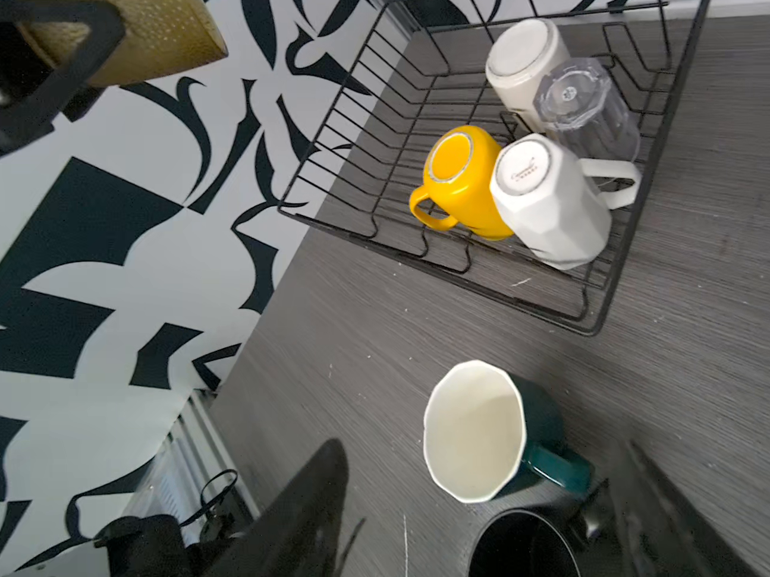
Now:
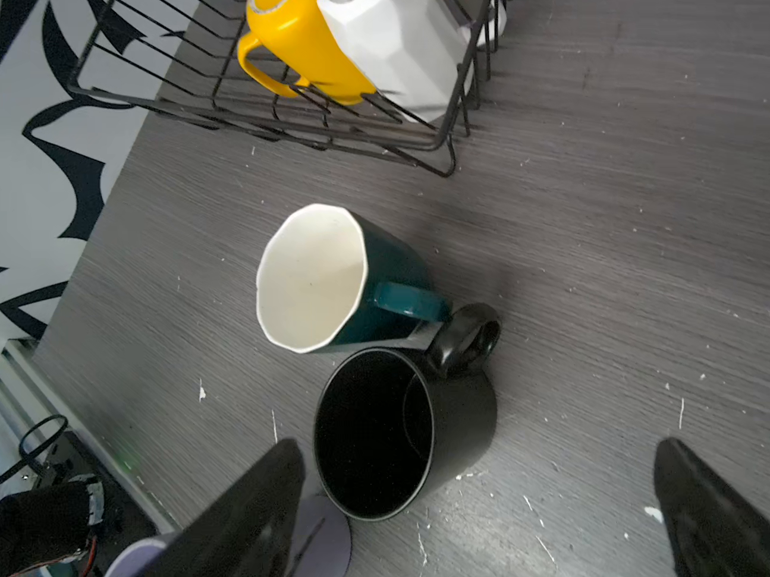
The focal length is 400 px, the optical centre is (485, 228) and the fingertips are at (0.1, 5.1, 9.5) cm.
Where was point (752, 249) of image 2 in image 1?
out of view
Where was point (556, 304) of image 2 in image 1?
[694, 478]
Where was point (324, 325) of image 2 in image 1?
[485, 482]
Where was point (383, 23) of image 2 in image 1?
[545, 211]
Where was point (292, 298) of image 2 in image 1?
[457, 444]
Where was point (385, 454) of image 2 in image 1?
out of view
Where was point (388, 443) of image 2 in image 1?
out of view
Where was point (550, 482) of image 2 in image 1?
out of view
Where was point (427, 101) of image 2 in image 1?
[570, 258]
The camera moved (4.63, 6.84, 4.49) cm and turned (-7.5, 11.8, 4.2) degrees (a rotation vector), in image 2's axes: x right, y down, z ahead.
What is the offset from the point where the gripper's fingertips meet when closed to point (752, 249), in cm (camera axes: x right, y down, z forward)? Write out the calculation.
Match in image 1: out of view, so can't triangulate
Depth by eye: about 25.7 cm
Right of the camera: about 17.3 cm
Down from the camera: about 1.2 cm
From the fingertips = (right, down, depth) - fingertips = (17.3, 1.2, 25.7) - (0.1, 5.1, 9.5) = (17.2, -3.9, 16.2) cm
Would closing now pinch that exact spot? no
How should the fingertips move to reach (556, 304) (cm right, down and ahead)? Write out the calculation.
Match in image 1: (694, 478)
Lens distortion: small, but non-square pixels can throw off triangulation
Depth by eye: about 29.4 cm
Right of the camera: about 5.2 cm
Down from the camera: about 5.2 cm
From the fingertips = (right, down, depth) - fingertips = (5.2, 5.2, 29.4) - (0.1, 5.1, 9.5) = (5.1, 0.1, 19.9) cm
Would closing now pinch that exact spot? no
